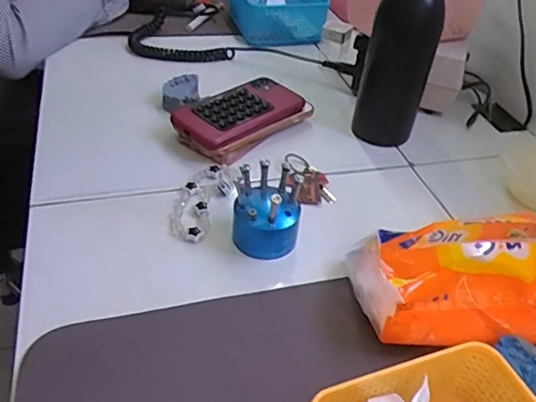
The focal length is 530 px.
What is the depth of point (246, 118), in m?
0.595
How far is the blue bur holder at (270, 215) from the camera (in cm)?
46.7
